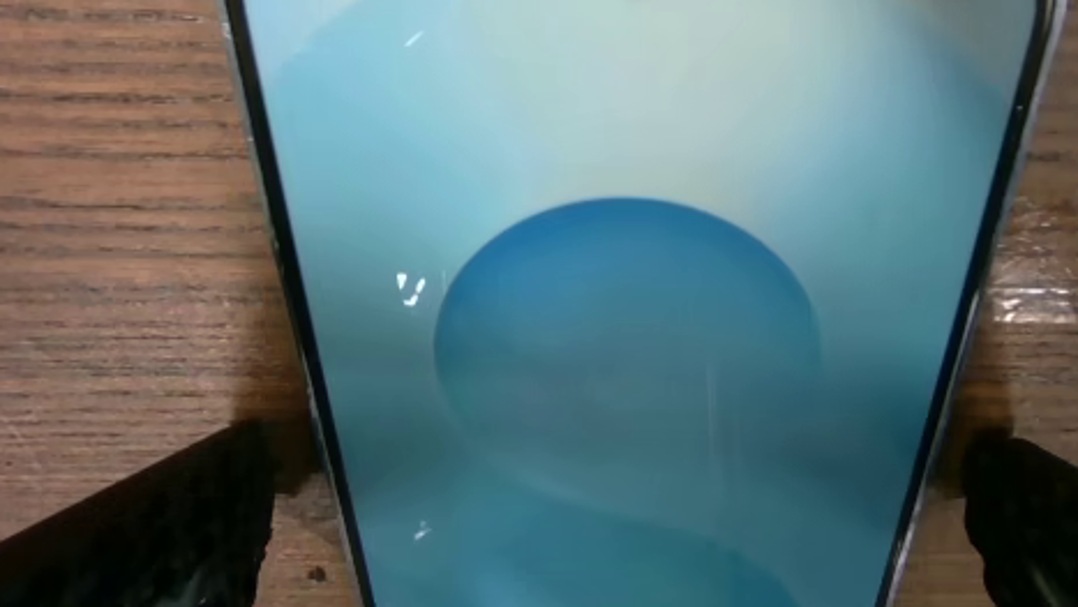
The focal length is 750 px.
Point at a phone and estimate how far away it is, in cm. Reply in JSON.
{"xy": [640, 121], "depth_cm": 7.1}
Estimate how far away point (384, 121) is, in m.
0.072
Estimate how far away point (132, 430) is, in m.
0.096
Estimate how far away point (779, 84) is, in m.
0.070
